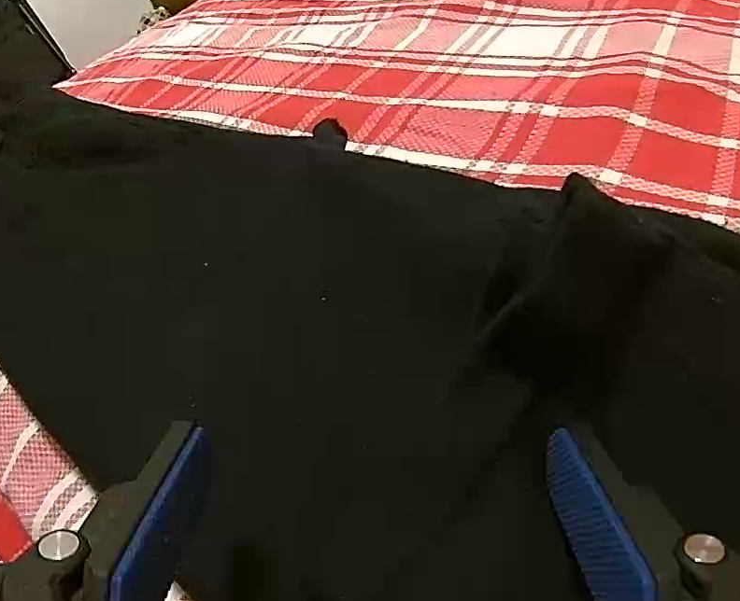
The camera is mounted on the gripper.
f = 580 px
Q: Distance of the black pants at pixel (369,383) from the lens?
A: 153 millimeters
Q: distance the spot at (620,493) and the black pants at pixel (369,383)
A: 79 millimeters
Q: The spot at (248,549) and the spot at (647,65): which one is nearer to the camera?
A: the spot at (248,549)
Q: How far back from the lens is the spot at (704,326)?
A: 123 millimeters
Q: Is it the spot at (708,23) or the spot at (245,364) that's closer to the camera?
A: the spot at (245,364)
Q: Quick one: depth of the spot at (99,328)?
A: 205 millimeters
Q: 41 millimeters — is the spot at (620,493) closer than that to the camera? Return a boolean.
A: false
